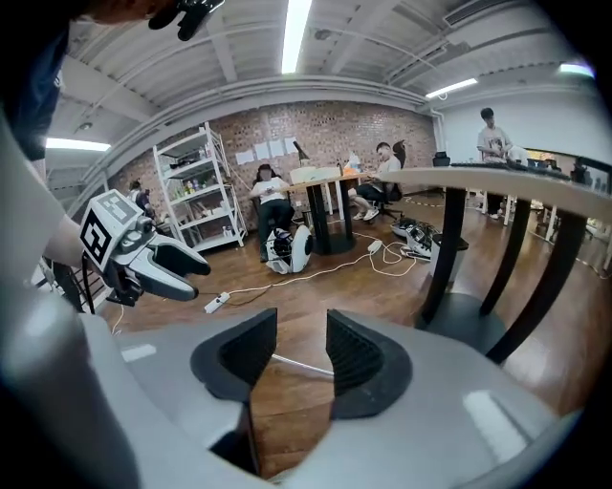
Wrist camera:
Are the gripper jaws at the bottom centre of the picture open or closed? Open
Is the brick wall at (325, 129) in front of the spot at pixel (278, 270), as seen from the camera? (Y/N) N
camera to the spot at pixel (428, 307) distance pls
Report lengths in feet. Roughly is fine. 2ft
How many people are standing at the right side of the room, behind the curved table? One
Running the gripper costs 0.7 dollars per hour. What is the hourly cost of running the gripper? 0.7 dollars
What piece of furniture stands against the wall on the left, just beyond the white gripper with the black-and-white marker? A white shelving unit
